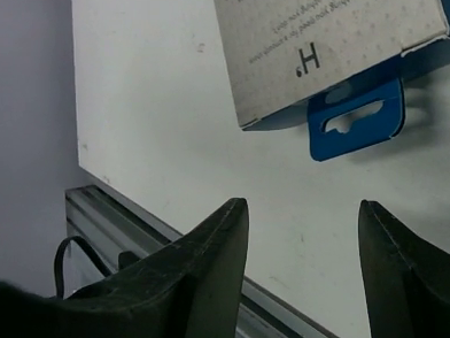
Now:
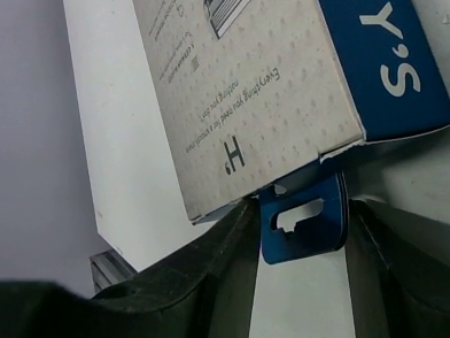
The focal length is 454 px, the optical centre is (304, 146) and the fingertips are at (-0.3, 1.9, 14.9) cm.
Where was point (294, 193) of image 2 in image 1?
[351, 98]
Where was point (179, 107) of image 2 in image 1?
[248, 23]
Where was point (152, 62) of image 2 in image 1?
out of view
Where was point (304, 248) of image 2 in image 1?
[358, 142]
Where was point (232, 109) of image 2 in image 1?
[314, 19]
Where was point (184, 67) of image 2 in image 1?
out of view
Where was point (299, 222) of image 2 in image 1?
[355, 121]
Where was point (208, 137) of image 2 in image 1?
[280, 46]
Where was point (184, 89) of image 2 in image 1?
[258, 5]
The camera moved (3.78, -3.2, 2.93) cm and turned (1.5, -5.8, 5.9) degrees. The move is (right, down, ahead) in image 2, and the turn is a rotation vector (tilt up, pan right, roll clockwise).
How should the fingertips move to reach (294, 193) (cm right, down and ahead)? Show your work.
Match in image 1: (351, 98)
Lens distortion: small
Corrected for the turn = (351, 98) rotated by (-1.5, 5.8, -5.9) degrees = (393, 102)
Parallax in x = 393 - 294 = 99 px
Pixels from centre = 393 - 304 = 89 px
Depth = (focal length * move right - pixels from centre * move ahead) / parallax = (454 * 3.78 - 89 * 2.93) / 99 = (1716.12 - 260.77) / 99 = 1455.35 / 99 = 14.7 cm
Right of the camera = (x - centre x) * depth / focal length = (294 - 304) * 14.7 / 454 = -0.3 cm
Down from the camera = (y - centre y) * depth / focal length = (193 - 146) * 14.7 / 454 = 1.5 cm
From the fingertips = (right, down, depth) - fingertips = (-0.3, 1.5, 14.7) - (-0.3, 1.9, 14.9) = (0.0, -0.4, -0.2) cm
Is that point where the fingertips would close? yes
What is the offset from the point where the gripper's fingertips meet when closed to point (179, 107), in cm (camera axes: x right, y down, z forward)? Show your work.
Match in image 1: (248, 23)
Lens distortion: small
Corrected for the turn = (248, 23) rotated by (-1.5, 5.8, -5.9) degrees = (283, 41)
Parallax in x = 283 - 179 = 104 px
Pixels from centre = 283 - 304 = -21 px
Depth = (focal length * move right - pixels from centre * move ahead) / parallax = (454 * 3.78 - (-21) * 2.93) / 104 = (1716.12 - (-61.53)) / 104 = 1777.65 / 104 = 17.1 cm
Right of the camera = (x - centre x) * depth / focal length = (179 - 304) * 17.1 / 454 = -4.7 cm
Down from the camera = (y - centre y) * depth / focal length = (107 - 146) * 17.1 / 454 = -1.5 cm
From the fingertips = (right, down, depth) - fingertips = (-4.7, -1.5, 17.1) - (-0.3, 1.9, 14.9) = (-4.4, -3.4, 2.2) cm
Is that point where the fingertips would close? no
